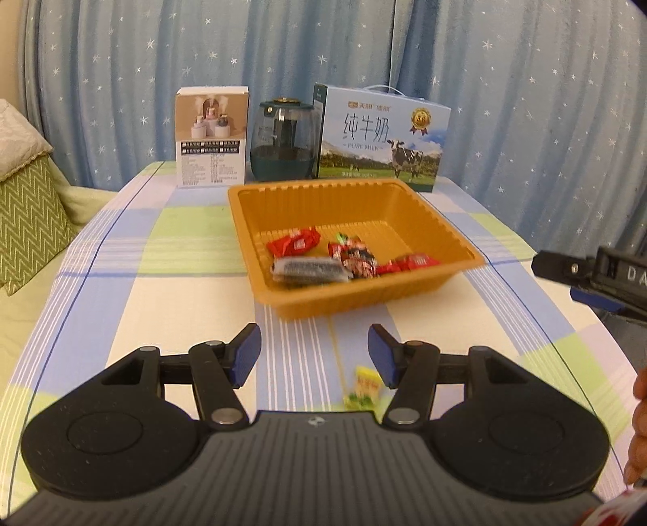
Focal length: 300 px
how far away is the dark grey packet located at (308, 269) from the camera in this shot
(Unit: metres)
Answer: 0.326m.
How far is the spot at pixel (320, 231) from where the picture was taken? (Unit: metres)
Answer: 0.436m.
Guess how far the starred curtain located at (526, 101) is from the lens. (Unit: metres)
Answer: 0.634m.
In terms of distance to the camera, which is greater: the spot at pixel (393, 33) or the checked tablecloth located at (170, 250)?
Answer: The spot at pixel (393, 33).
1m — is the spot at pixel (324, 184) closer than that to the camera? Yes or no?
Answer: Yes.
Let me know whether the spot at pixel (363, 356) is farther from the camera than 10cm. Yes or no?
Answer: Yes.
